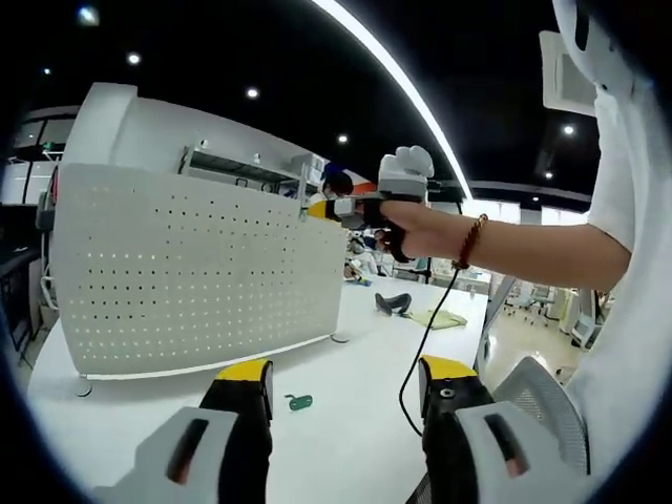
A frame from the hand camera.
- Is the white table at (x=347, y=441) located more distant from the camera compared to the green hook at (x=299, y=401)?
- No.
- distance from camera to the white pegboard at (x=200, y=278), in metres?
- 0.341 metres.
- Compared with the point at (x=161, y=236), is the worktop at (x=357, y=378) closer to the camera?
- No.
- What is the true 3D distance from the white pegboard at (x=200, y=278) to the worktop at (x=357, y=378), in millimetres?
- 377 millimetres.
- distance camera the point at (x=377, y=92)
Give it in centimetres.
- 227.9 centimetres.
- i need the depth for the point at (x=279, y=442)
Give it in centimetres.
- 22.3 centimetres.
